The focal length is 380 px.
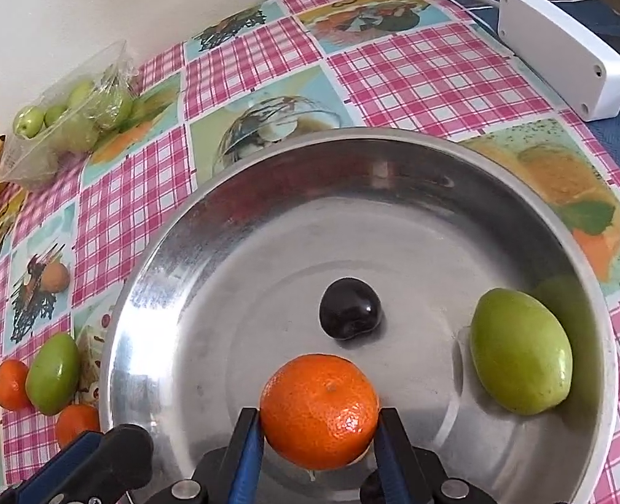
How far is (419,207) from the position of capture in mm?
185

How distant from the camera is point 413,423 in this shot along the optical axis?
0.475 ft

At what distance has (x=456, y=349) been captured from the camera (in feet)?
0.506

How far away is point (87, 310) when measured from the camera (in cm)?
23.9

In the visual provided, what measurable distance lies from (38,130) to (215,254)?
0.366 meters

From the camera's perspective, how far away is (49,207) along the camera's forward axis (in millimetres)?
322

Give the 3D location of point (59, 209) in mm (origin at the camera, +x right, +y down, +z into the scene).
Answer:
(-245, -54, 313)

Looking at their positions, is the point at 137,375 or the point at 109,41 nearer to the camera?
the point at 137,375

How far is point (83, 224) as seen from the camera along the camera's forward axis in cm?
28.8

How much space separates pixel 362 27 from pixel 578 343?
295mm

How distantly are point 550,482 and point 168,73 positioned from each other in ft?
1.525

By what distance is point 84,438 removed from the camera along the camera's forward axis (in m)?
0.130

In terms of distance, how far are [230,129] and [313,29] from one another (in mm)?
139

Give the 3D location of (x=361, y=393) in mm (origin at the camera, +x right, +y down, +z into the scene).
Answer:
(15, 41, 104)

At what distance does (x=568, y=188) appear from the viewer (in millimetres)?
172

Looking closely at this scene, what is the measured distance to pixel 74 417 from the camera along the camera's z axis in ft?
0.554

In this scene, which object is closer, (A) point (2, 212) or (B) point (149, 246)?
(B) point (149, 246)

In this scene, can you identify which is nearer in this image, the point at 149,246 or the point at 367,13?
the point at 149,246

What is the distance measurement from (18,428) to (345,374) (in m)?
0.295

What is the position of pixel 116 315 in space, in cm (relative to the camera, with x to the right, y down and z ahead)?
(-10.4, 3.0, 18.2)

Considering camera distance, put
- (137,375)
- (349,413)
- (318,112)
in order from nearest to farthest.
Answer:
(349,413)
(137,375)
(318,112)

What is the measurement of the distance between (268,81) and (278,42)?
0.067 m

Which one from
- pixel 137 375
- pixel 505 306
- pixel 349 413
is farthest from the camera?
pixel 137 375
